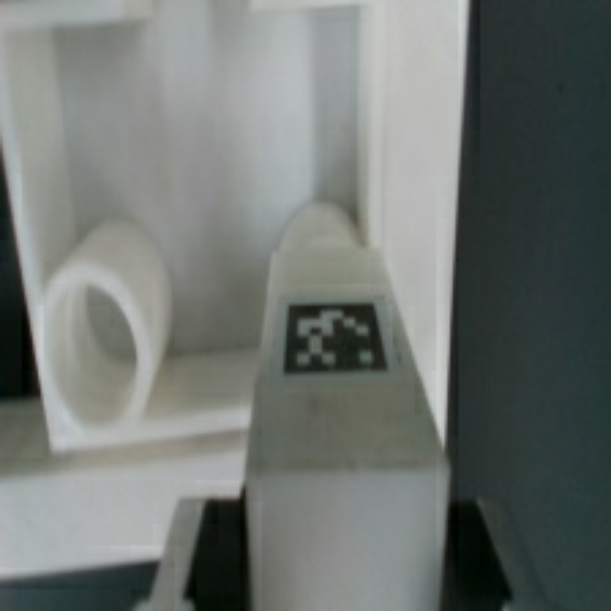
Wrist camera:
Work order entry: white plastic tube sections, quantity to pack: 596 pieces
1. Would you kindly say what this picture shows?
It shows a pale bar with a square coded marker extending over a white frame that holds a hollow white cylinder, beside a dark surface.
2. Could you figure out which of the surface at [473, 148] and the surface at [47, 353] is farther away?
The surface at [473, 148].
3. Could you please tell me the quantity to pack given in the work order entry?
596 pieces
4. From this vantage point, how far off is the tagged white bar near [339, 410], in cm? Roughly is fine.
Around 7 centimetres.
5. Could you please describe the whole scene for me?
A pale bar-like part carrying a black and white square marker reaches up from the bottom of the view, over a white frame or tray with raised edges. A hollow white cylinder lies inside the frame on the left, and another rounded white piece is partly hidden behind the tip of the bar. The surface to the right is dark and plain, and the picture is a little blurry.
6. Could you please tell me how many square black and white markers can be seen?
There is one square black and white marker.
